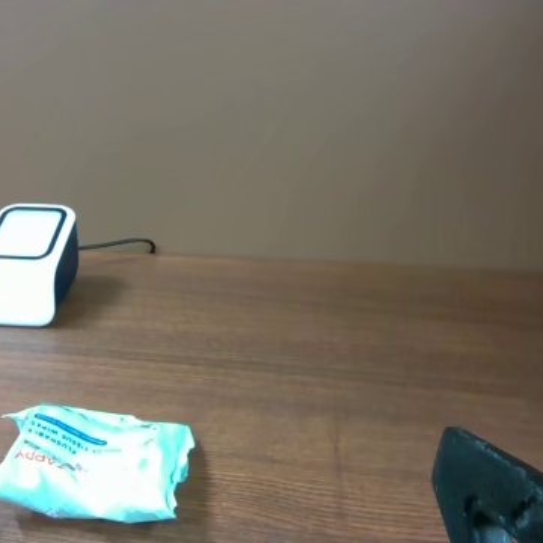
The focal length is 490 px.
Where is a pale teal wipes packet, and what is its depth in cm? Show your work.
Location: (94, 465)
Endpoints: (7, 454), (184, 479)
Size in the image = √((184 − 7)² + (479 − 454)²) = 179 px
Physical size ≈ 10.5 cm
Depth = focal length × physical size ÷ size in the image = 490 × 10.5 ÷ 179 = 28.7 cm
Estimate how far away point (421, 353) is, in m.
0.44
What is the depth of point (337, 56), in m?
0.52
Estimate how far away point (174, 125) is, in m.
0.57
